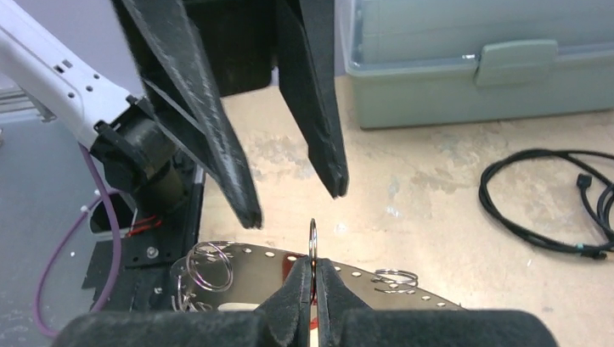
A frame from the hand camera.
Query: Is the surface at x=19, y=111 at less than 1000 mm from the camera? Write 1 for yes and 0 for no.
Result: 1
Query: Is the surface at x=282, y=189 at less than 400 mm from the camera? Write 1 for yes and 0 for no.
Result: 0
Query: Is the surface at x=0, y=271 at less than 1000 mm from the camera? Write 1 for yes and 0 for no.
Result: 1
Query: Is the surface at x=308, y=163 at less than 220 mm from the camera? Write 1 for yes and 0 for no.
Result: 0
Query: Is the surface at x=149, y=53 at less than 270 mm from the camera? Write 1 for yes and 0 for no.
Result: 1
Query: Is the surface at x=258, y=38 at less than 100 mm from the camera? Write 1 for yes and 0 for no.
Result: 0
